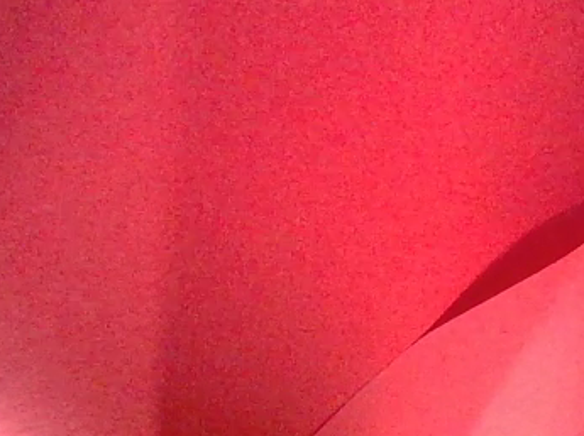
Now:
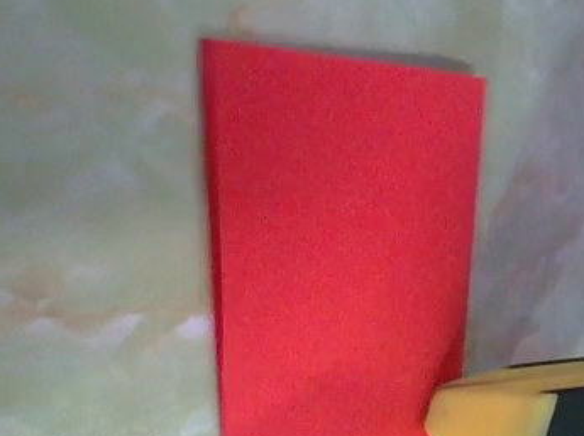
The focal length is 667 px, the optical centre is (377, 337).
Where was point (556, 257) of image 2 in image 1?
out of view
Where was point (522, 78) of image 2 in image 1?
out of view
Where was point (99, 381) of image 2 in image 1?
out of view
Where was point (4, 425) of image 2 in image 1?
out of view
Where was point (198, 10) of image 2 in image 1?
out of view
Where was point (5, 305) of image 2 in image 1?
out of view
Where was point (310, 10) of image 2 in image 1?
out of view
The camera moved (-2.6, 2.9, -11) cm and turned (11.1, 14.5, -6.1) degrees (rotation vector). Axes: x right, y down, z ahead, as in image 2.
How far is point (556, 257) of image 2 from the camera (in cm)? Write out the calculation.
Same point in image 1: out of view, so can't triangulate
Depth by eye ≈ 27.1 cm
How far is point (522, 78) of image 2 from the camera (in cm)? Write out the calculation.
Same point in image 1: out of view, so can't triangulate
Depth by eye ≈ 22.3 cm
